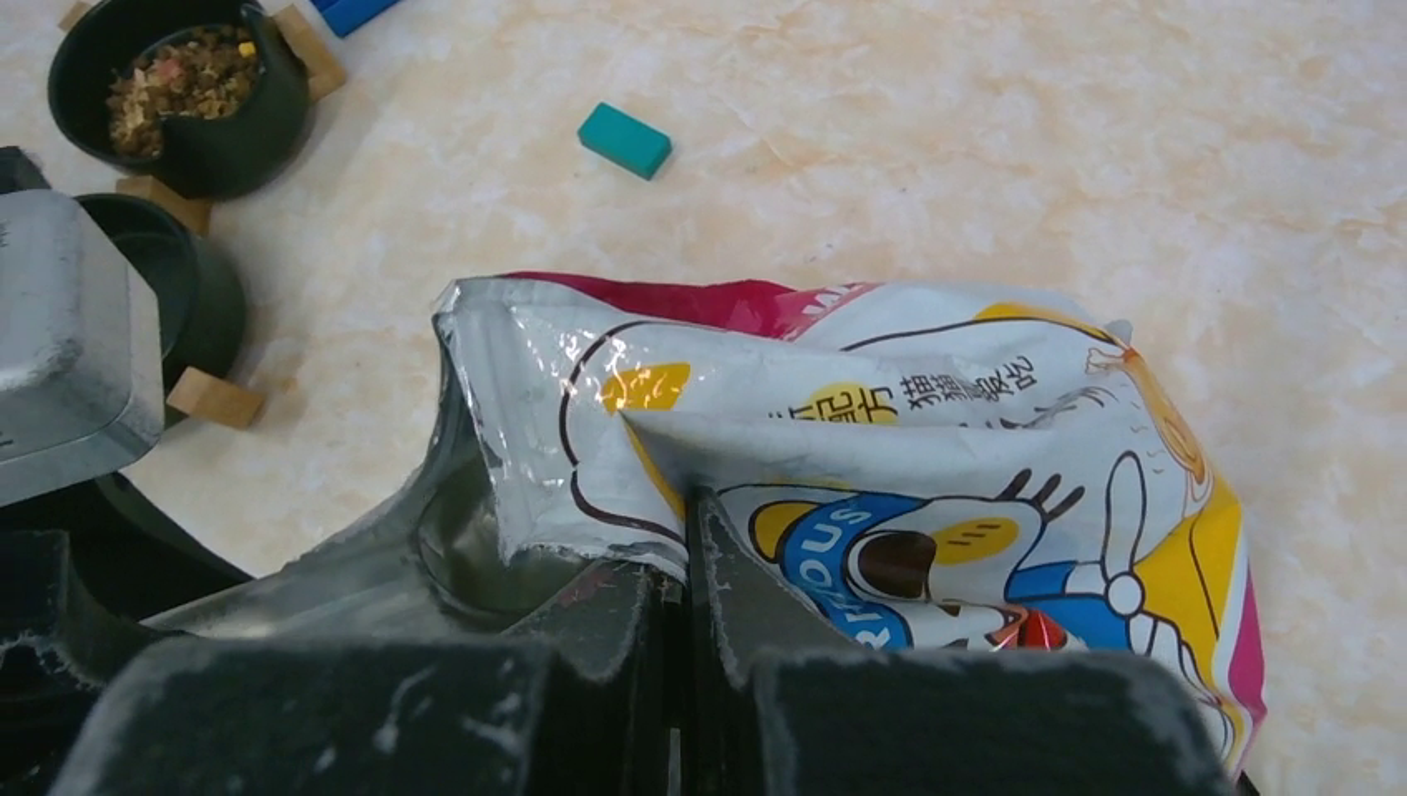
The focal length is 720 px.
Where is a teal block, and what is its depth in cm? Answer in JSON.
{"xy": [624, 140], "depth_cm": 41.1}
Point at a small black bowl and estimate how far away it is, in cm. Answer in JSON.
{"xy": [188, 85], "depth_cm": 39.9}
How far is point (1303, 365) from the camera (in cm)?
36.5
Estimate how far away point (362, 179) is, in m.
0.430
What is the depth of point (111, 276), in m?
0.116
